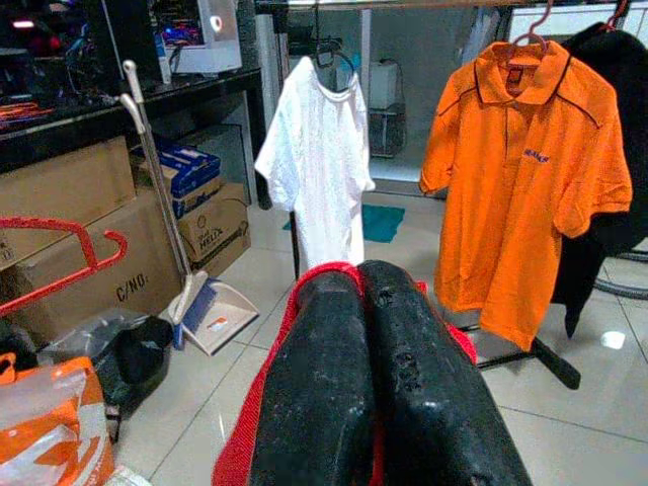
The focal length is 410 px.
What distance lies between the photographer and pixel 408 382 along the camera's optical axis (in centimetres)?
6.1

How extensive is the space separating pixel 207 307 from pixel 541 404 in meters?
0.98

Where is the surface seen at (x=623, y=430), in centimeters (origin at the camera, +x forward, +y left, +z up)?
(91.5, -67.1, -42.9)

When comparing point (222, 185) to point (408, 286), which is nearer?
point (408, 286)

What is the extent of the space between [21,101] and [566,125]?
1.26 meters

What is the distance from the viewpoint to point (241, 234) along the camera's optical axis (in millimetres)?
1622

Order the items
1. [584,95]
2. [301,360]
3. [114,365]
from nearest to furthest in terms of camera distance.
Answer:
[301,360] → [584,95] → [114,365]

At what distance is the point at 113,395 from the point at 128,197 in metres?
0.58

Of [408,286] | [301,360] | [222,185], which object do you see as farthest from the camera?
[222,185]

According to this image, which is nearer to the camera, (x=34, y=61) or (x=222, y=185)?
(x=34, y=61)

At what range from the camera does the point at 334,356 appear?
6.1 centimetres

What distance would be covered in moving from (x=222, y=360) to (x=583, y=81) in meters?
1.08

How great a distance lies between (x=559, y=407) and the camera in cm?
97.0

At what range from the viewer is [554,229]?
2.781 ft

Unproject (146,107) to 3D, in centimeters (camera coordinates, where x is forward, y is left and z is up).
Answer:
(118.4, 51.5, 38.1)

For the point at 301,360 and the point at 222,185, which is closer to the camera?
the point at 301,360

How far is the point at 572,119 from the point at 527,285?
366 millimetres

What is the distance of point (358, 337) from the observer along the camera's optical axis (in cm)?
6.5

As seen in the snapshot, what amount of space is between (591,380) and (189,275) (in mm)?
1139

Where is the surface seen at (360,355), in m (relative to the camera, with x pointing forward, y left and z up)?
(0.062, -0.006, -0.018)

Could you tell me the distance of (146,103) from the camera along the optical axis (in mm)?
1178

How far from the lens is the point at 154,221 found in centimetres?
125.8

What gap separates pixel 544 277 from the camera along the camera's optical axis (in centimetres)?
89.0
